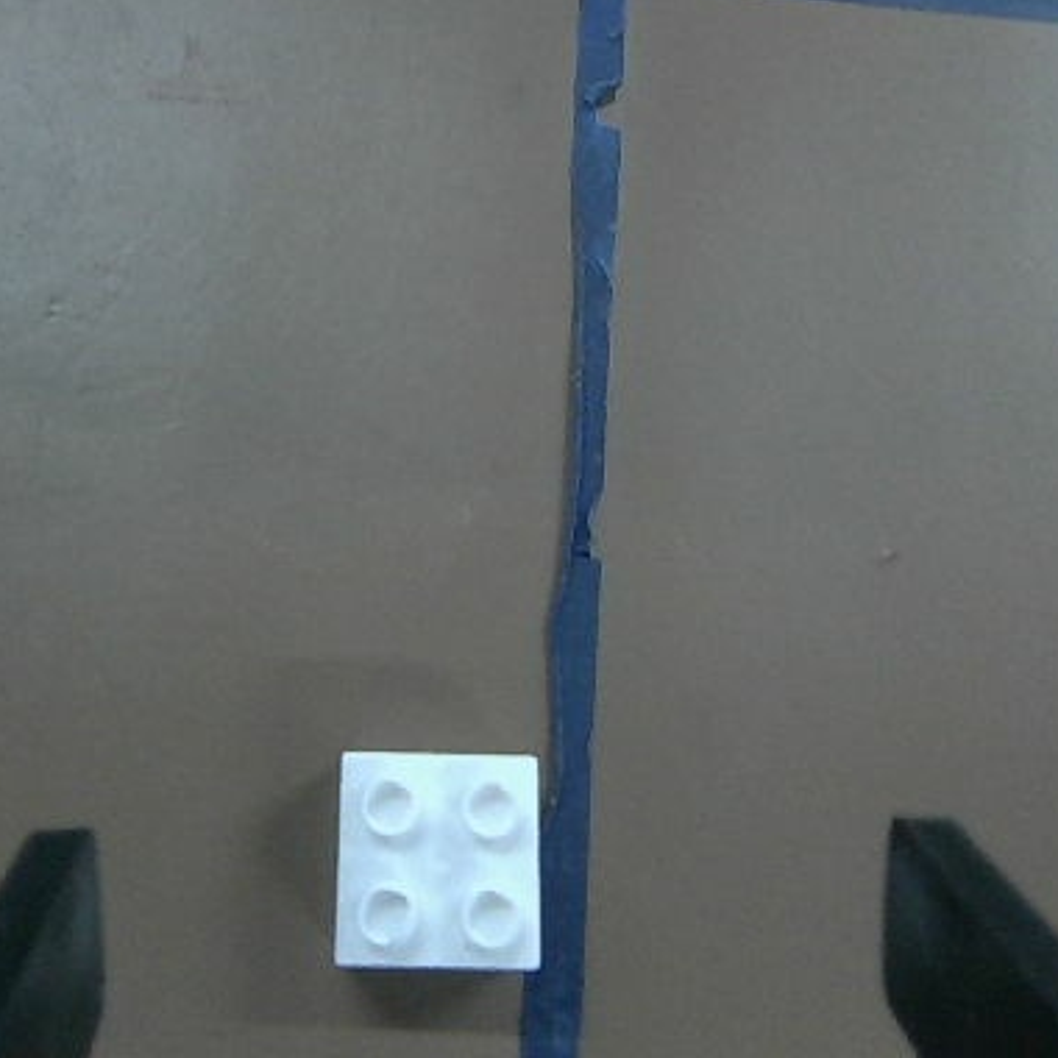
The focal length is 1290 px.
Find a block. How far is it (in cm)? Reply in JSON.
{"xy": [435, 878], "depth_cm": 19.9}
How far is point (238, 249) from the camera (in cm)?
25.3
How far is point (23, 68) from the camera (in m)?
0.264
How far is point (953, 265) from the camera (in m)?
0.259
